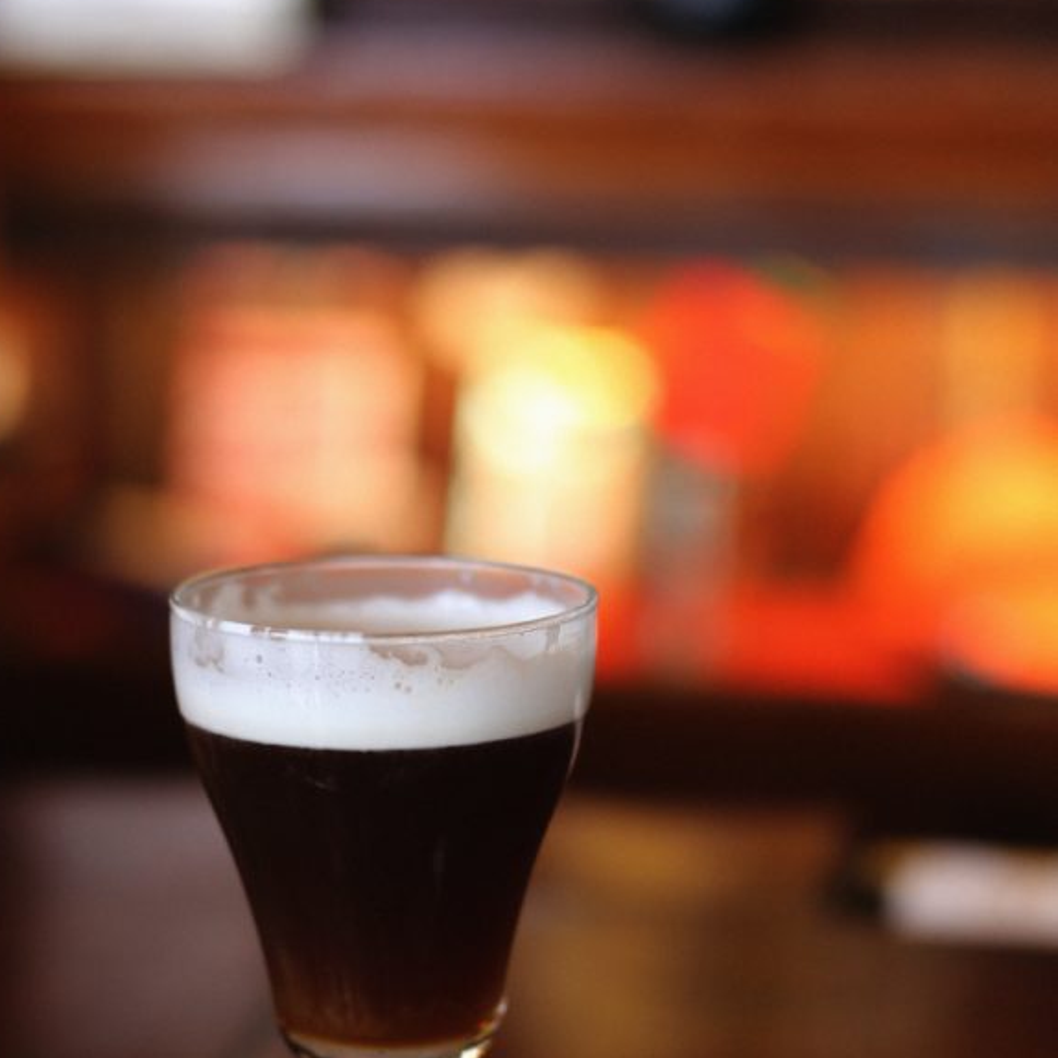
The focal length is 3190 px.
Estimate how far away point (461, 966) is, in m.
0.559
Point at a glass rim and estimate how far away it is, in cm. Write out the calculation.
Pixel: (378, 564)
Opposite edges: (172, 599), (598, 596)
Apparent span = √((598 - 172)² + (599 - 596)²) = 426 px
Physical span ≈ 7.3 cm
Distance = focal length · physical span / apparent span = 3190 · 7.3 / 426 = 54.7 cm
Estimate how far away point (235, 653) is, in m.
0.534
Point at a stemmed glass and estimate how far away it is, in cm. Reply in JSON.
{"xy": [391, 942], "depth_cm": 55.0}
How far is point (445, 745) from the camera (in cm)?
53.3
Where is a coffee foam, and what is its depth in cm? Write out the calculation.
Pixel: (386, 671)
Opposite edges: (176, 679), (590, 664)
Apparent span = √((590 - 176)² + (679 - 664)²) = 414 px
Physical span ≈ 6.9 cm
Distance = focal length · physical span / apparent span = 3190 · 6.9 / 414 = 53.2 cm
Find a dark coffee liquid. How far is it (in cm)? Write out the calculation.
Pixel: (384, 874)
Opposite edges: (246, 887), (531, 863)
Apparent span = √((531 - 246)² + (887 - 863)²) = 286 px
Physical span ≈ 5.0 cm
Distance = focal length · physical span / apparent span = 3190 · 5.0 / 286 = 55.8 cm
